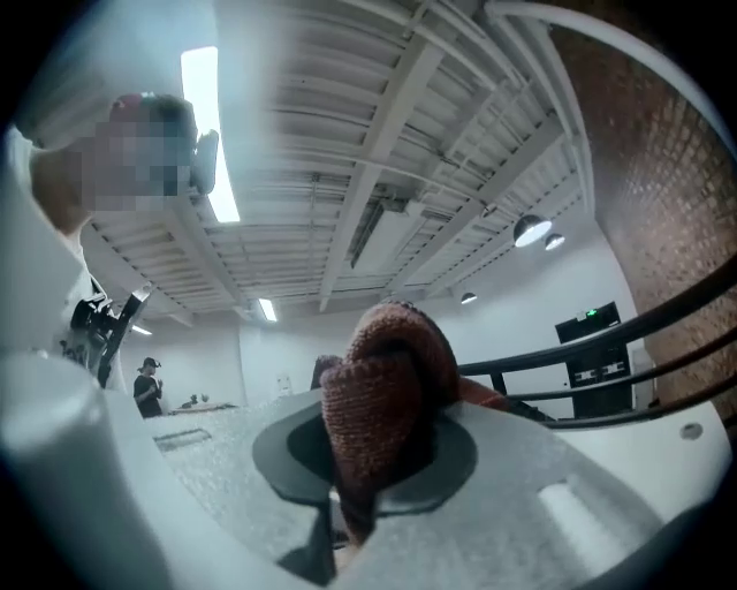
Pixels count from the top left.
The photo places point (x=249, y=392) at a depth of 3.26 m.
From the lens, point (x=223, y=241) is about 1.90 m away.
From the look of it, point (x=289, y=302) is 4.36 m from the camera.
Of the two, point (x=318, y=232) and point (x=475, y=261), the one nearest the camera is point (x=318, y=232).
